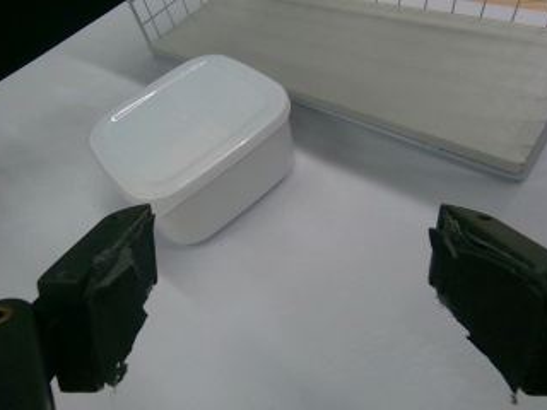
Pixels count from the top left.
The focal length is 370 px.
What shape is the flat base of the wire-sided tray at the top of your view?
The base looks rectangular.
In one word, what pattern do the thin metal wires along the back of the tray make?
Grid
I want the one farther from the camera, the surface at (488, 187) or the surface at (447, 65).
surface at (447, 65)
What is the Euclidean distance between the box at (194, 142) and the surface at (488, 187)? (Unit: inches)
7.5
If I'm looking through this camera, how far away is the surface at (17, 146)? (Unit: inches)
14.9
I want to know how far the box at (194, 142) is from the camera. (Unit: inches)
9.1
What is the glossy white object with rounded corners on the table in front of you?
It is a white container with a lid.
